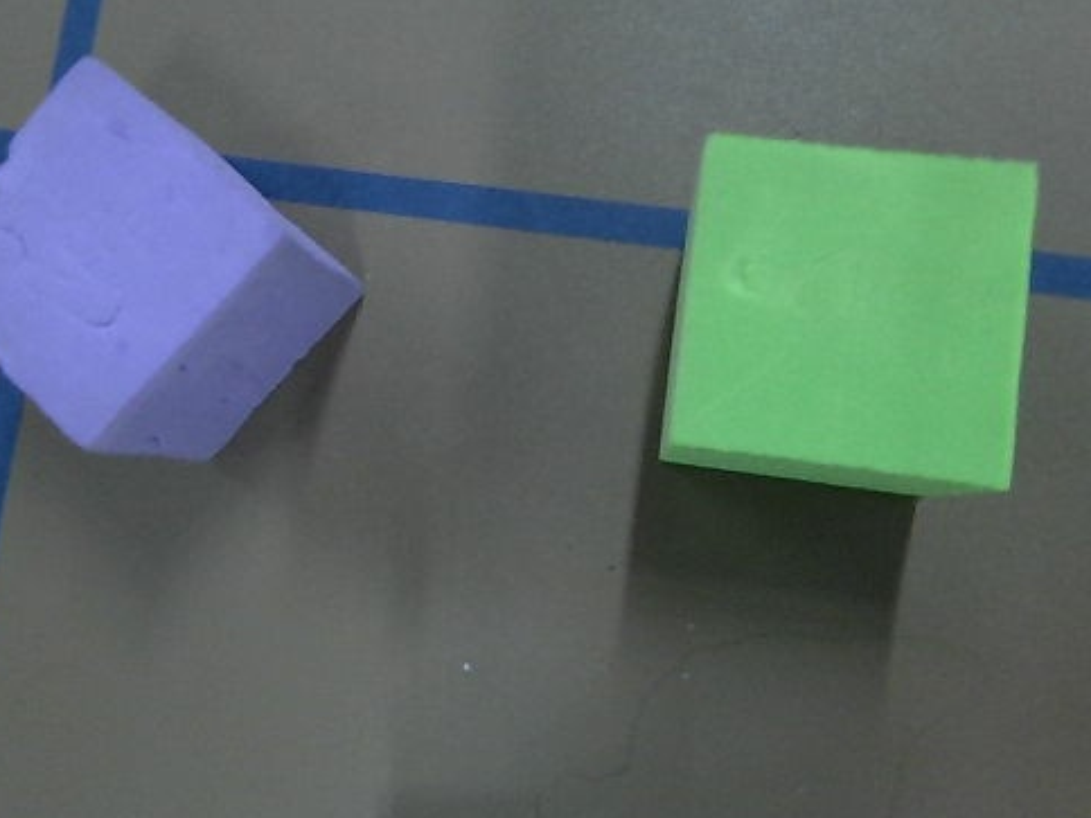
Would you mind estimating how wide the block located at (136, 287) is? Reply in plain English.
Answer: The estimated width of the block located at (136, 287) is 76 mm.
